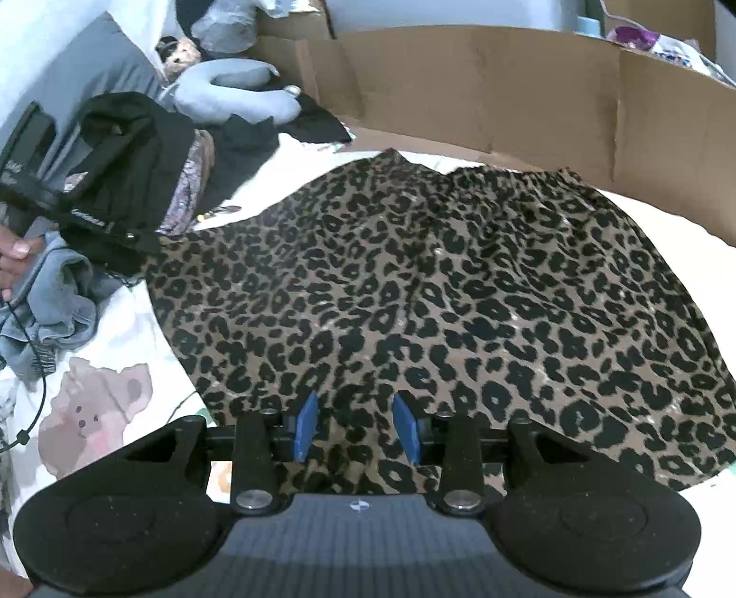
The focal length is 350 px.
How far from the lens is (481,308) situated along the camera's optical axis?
11.48 inches

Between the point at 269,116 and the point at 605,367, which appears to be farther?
the point at 269,116

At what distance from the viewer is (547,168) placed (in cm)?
47.8

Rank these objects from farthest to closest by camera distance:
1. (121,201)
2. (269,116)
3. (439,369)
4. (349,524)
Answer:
1. (269,116)
2. (121,201)
3. (439,369)
4. (349,524)

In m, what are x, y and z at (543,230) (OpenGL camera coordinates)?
(0.195, 0.078, -0.358)

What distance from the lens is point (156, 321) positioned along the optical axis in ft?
1.267

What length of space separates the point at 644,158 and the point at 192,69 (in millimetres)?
851

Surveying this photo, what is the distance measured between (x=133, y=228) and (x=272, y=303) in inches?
10.78

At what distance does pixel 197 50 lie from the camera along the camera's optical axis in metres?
0.627

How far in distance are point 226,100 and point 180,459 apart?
0.675 metres

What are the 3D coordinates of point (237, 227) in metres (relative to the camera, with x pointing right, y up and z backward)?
(-0.184, 0.103, -0.475)

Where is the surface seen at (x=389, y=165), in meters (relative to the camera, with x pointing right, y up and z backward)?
(0.030, 0.189, -0.477)

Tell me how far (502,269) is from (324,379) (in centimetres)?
19.1

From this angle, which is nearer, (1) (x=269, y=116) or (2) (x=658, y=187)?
(2) (x=658, y=187)

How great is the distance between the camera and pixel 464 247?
0.343 metres

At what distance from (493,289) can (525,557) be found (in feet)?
0.923

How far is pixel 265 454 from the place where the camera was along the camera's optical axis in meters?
0.070

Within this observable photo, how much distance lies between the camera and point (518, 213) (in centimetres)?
38.4

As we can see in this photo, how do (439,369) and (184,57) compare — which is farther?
(184,57)

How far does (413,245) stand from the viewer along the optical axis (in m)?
0.364

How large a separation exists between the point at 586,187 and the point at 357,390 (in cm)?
36.8

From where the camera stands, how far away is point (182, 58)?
60.7 centimetres

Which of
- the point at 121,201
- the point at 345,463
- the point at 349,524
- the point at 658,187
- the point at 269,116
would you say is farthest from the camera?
the point at 269,116
